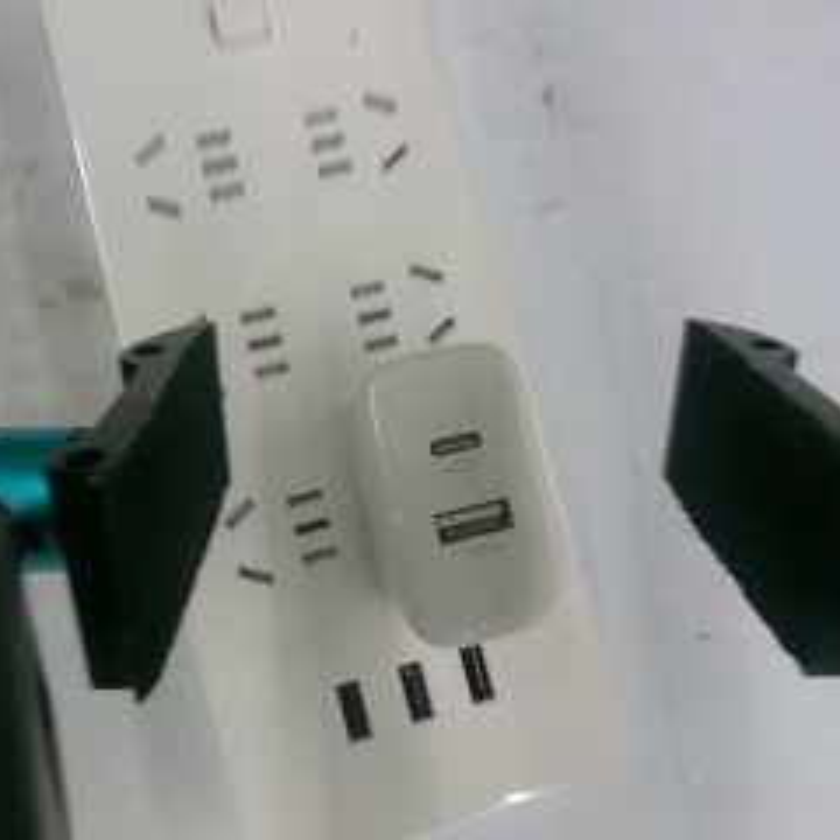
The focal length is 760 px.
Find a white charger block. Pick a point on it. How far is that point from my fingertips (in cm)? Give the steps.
Where the fingertips would meet: pixel (447, 477), depth ≈ 11.2 cm
White charger block: pixel (463, 491), depth ≈ 15.9 cm
Forward = object depth - fingertip depth = 15.9 - 11.2 = 4.7 cm
Right of the fingertips ≈ 0.7 cm
Down from the fingertips ≈ 0.6 cm
Distance = √(forward² + right² + down²) = √(4.7² + 0.7² + 0.6²) = 4.8 cm
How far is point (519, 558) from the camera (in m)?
0.160
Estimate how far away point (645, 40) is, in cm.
21.7
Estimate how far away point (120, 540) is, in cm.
7.9
